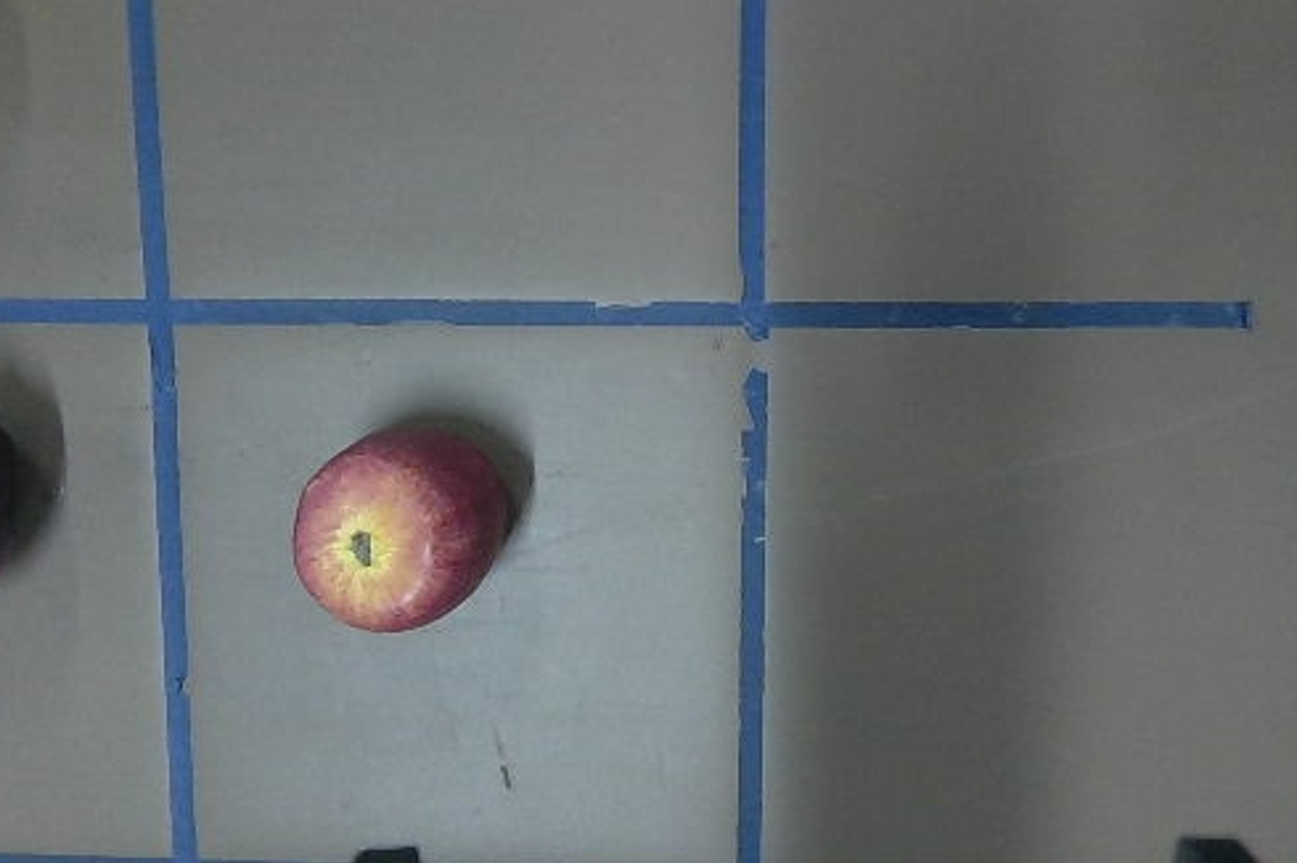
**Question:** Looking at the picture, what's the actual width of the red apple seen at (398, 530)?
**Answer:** ~0.082 m

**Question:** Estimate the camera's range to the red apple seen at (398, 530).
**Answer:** ~0.434 m

